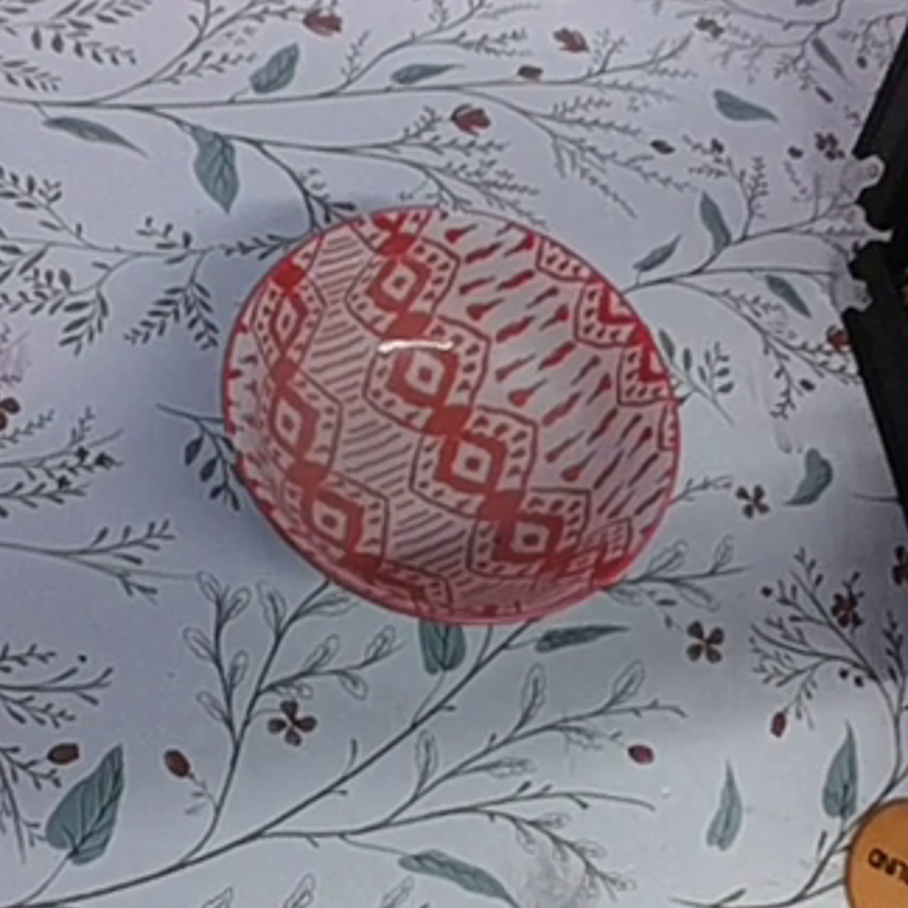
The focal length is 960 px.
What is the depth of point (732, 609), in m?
0.30
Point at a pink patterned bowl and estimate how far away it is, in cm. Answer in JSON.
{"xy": [452, 413], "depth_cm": 28.4}
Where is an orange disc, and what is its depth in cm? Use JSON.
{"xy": [906, 850], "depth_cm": 28.3}
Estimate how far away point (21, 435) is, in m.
0.26
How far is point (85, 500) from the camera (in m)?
0.26
